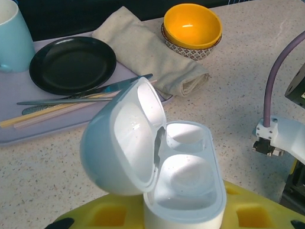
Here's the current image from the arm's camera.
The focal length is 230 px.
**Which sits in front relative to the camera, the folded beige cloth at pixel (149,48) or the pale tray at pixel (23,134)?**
The pale tray

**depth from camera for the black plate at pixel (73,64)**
16.9in

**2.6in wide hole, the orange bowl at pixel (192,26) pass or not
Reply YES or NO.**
NO

